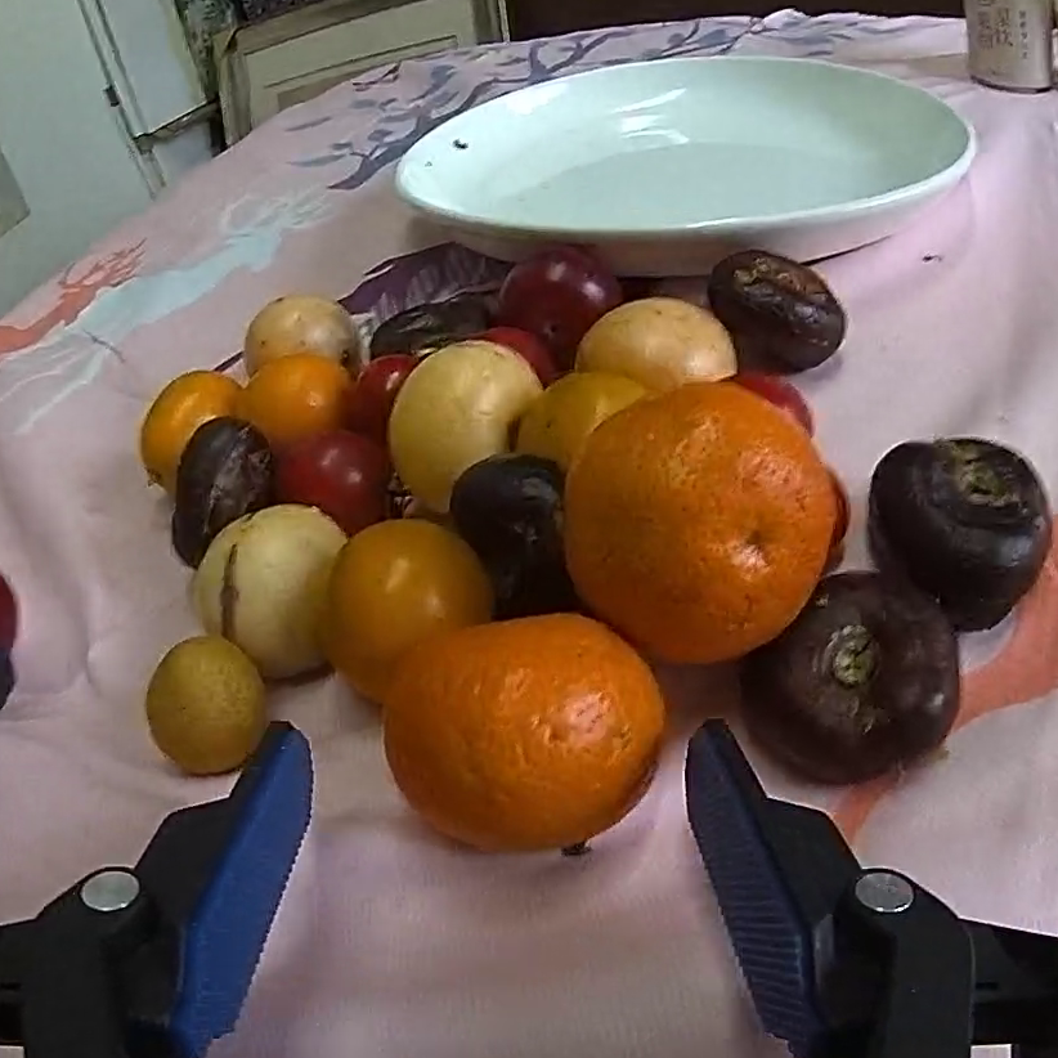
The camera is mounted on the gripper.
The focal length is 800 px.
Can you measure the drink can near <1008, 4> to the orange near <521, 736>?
That's roughly 55.3 cm.
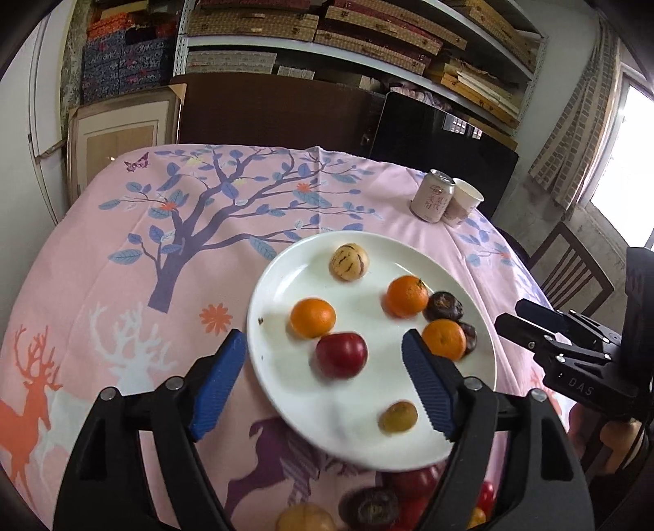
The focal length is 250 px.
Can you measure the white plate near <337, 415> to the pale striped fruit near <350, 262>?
That's roughly 15.1 cm.
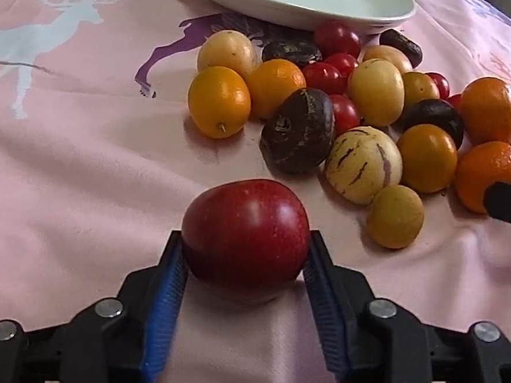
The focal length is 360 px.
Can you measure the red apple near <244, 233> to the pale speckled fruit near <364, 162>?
That's roughly 8.8 cm.
